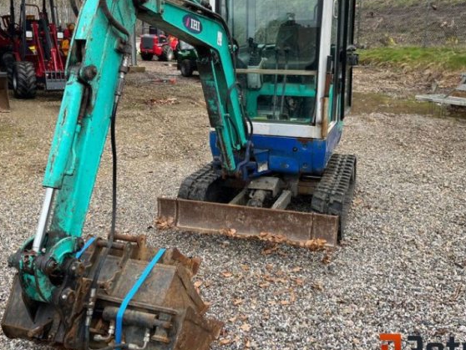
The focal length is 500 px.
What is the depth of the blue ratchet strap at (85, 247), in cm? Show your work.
Edges: (94, 236), (75, 258)
Real span ≈ 15.0 cm
Span in the image = √((94 - 75)² + (258 - 236)²) = 29 px
Depth = focal length × real span / span in the image = 500 × 15.0 / 29 = 258.6 cm
